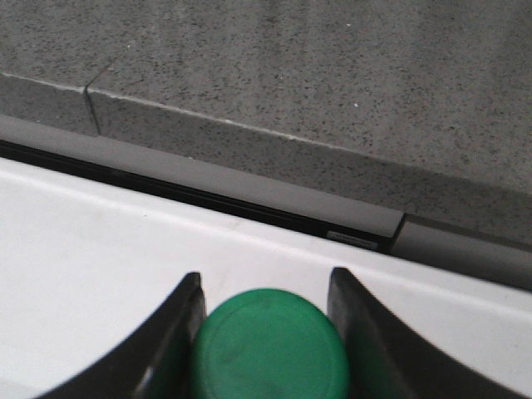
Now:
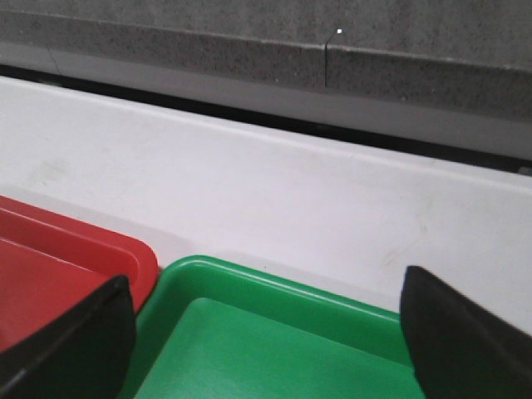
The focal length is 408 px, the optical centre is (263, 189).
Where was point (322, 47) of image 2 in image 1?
[80, 90]
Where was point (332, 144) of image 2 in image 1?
[126, 197]
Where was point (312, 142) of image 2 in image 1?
[100, 194]
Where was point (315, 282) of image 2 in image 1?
out of view
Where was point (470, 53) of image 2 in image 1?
[254, 114]
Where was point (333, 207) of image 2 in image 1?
[103, 292]
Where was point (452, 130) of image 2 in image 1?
[255, 189]
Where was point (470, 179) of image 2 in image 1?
[271, 247]
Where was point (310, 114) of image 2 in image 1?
[100, 158]
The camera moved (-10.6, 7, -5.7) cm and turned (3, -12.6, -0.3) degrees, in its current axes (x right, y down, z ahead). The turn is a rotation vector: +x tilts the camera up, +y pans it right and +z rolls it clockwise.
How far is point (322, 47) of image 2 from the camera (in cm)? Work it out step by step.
Match in image 1: (80, 90)
Lens distortion: small
Corrected for the turn = (80, 90) rotated by (-3, 12.6, 0.3) degrees = (181, 118)
Disparity in x = 181 - 322 = -141 px
Pixels from centre = 181 - 263 = -82 px
Depth = (focal length · move right - pixels from centre · move ahead) / disparity = (408 · (-10.6) - (-82) · (-5.7)) / (-141) = (-4324.8 - 467.4) / (-141) = -4792.2 / (-141) = 34.0 cm
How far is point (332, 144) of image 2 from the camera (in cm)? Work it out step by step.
Match in image 1: (126, 197)
Lens distortion: small
Corrected for the turn = (126, 197) rotated by (-3, 12.6, 0.3) degrees = (220, 217)
Disparity in x = 220 - 332 = -112 px
Pixels from centre = 220 - 263 = -43 px
Depth = (focal length · move right - pixels from centre · move ahead) / disparity = (408 · (-10.6) - (-43) · (-5.7)) / (-112) = (-4324.8 - 245.1) / (-112) = -4569.9 / (-112) = 40.8 cm
